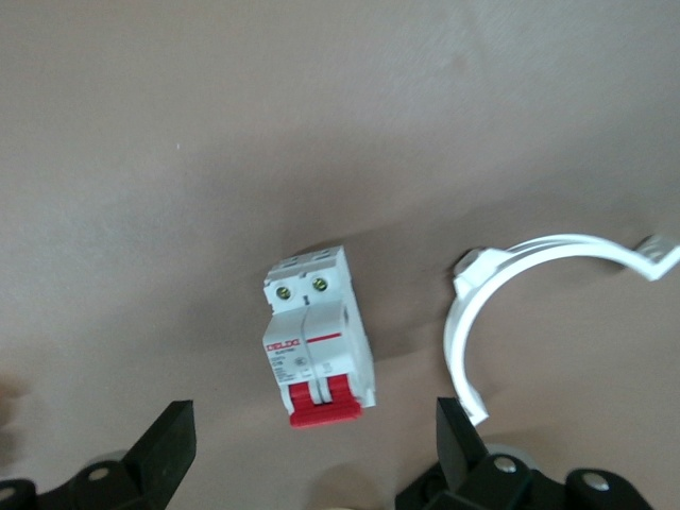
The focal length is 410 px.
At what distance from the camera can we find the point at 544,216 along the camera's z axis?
21.5 cm

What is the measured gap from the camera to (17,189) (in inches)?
8.92

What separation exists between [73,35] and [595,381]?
34.0 cm

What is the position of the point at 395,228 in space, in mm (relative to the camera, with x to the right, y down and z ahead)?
(29, -15, 221)

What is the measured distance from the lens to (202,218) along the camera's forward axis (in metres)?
0.226

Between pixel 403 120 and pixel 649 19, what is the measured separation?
0.384 ft

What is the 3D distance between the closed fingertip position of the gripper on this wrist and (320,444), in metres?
0.124

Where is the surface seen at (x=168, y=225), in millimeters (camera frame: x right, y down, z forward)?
(-97, -17, 228)

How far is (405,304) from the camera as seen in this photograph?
0.235 meters

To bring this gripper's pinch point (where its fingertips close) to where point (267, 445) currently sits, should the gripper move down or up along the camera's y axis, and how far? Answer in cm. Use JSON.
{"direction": "down", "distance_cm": 6.6}

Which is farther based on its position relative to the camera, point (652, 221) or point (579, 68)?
point (652, 221)

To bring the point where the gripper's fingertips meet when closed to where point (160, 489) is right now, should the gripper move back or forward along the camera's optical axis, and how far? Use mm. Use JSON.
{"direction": "back", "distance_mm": 44}

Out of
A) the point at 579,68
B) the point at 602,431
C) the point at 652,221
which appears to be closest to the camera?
the point at 579,68

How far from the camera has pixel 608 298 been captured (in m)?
0.227

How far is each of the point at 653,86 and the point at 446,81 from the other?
97mm

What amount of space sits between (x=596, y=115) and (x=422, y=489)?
24.1 centimetres

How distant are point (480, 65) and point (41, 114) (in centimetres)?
22.4

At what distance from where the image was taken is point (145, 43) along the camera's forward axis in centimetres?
20.0

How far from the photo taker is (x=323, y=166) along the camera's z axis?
0.700 ft

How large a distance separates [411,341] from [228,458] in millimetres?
151

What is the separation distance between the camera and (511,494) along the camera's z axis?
93 mm

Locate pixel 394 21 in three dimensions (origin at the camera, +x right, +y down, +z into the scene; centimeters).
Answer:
(2.4, -11.0, 19.1)

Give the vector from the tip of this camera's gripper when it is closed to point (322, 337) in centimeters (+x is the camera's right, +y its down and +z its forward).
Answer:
(0.2, -2.6, 1.1)

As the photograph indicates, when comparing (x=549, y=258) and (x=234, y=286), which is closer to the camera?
(x=549, y=258)

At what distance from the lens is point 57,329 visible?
25.3cm

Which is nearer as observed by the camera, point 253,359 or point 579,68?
point 579,68

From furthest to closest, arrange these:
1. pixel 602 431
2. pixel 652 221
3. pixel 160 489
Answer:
pixel 602 431 > pixel 652 221 > pixel 160 489
